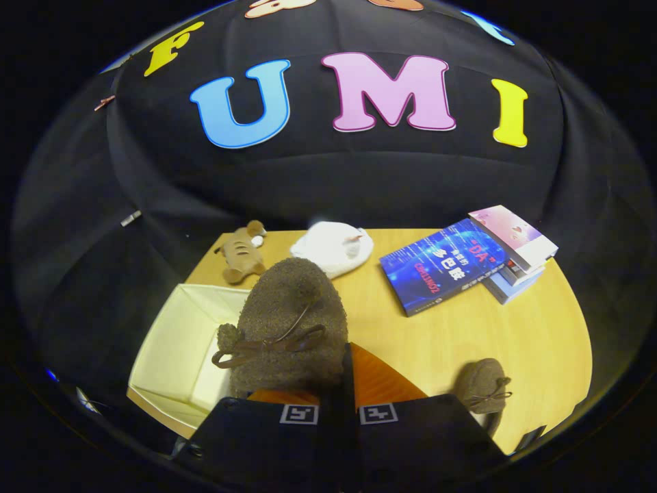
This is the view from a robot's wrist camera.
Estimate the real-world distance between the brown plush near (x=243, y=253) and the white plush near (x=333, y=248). 27.2 cm.
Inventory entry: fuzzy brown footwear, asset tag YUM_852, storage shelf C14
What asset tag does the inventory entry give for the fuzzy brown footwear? Asset tag YUM_852
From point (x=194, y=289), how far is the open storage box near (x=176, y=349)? 15.2 cm.
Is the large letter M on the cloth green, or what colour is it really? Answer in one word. Pink
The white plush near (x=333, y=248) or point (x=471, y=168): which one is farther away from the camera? Point (x=471, y=168).
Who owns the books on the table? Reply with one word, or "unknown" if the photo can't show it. Unknown
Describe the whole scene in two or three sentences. A wide-angle view shows a light wooden table with a pale open box, a small brown soft toy, a white soft object, some books and fuzzy brown items with bows. A gripper reaches in from the bottom, in front of the larger fuzzy item. Behind the table hangs a black cloth with colourful letters on it.
